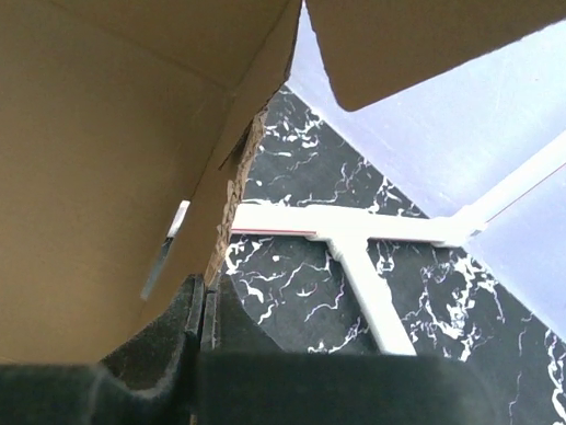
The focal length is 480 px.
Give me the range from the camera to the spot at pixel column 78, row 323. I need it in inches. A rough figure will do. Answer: 8
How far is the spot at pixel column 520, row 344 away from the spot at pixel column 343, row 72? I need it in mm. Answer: 483
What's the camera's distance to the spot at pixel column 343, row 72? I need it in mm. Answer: 164
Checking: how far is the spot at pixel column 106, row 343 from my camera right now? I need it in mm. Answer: 220
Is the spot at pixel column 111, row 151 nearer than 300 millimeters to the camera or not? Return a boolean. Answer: True
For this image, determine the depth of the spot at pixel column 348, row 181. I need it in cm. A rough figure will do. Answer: 57
